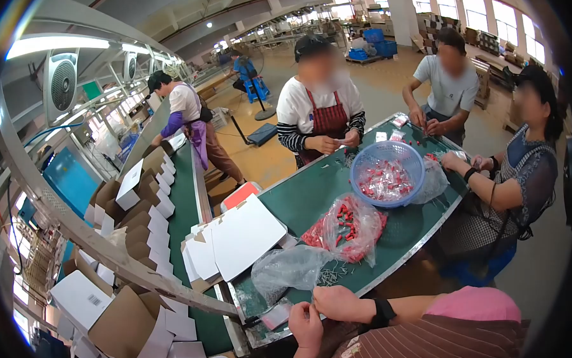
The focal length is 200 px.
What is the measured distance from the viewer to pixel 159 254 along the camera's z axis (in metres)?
0.672

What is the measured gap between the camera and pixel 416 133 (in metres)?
0.844

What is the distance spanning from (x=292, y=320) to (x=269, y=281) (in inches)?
8.21

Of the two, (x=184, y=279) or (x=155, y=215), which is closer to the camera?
(x=184, y=279)

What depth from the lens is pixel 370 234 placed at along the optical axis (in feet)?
1.822

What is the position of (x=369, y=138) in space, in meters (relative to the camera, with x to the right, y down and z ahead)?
(0.427, -0.208, 0.927)

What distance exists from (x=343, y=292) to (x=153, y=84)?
183.1 cm

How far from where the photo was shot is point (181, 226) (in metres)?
0.949

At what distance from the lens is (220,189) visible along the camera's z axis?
226.7 centimetres

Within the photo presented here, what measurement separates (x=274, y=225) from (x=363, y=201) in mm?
327

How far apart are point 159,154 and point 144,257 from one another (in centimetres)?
88.3

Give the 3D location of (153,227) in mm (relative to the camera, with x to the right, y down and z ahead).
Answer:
(-643, 233, 773)

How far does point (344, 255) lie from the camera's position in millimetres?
551

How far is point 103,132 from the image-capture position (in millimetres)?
1506

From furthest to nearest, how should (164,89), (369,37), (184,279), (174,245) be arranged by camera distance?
(369,37)
(164,89)
(174,245)
(184,279)

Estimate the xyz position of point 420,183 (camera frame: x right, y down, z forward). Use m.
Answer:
(0.454, 0.015, 0.546)

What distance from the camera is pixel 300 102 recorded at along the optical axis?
2.904 feet

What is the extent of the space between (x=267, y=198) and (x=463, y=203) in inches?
35.10

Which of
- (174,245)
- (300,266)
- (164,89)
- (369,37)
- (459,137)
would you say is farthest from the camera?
(369,37)

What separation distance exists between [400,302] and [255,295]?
1.512 feet

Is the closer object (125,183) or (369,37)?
(125,183)

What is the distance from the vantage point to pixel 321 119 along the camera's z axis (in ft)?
3.097

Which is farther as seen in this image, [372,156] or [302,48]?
[372,156]
